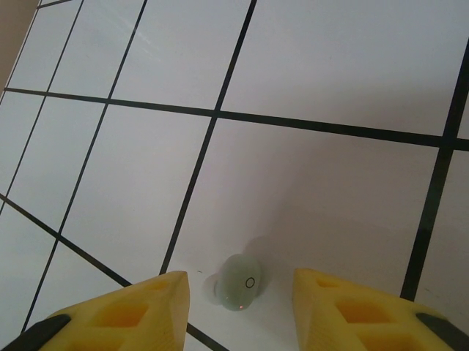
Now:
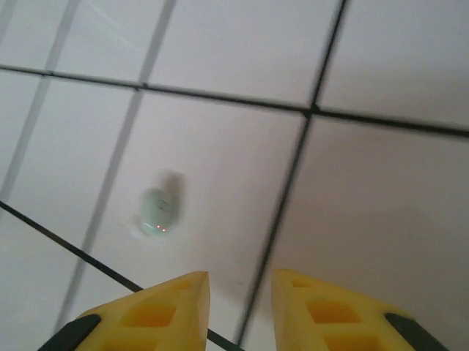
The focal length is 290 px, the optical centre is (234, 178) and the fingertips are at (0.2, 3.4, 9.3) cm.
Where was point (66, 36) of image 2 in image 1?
[122, 67]
